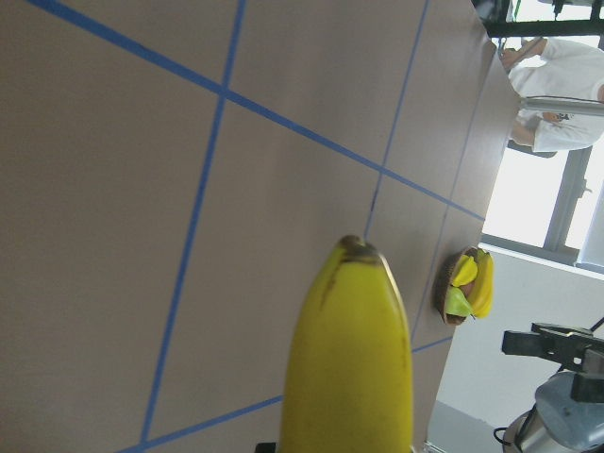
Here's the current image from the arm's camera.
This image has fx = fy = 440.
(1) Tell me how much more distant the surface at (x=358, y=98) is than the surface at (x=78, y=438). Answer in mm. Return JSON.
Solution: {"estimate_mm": 238}
